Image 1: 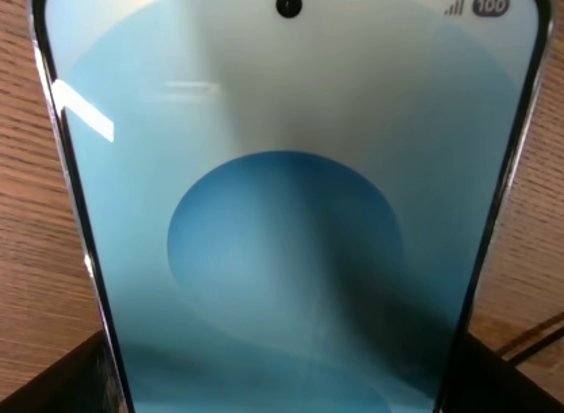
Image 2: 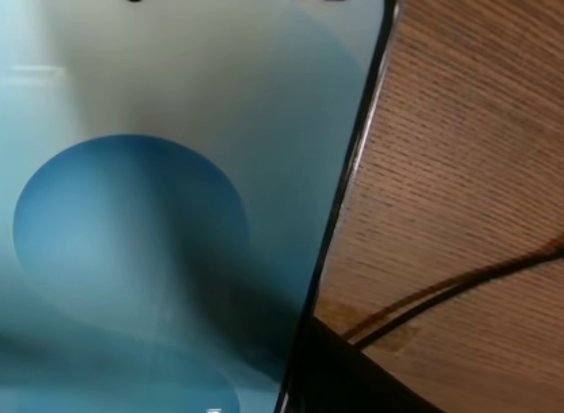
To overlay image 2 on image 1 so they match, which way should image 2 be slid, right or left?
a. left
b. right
b
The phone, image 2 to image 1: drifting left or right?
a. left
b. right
b
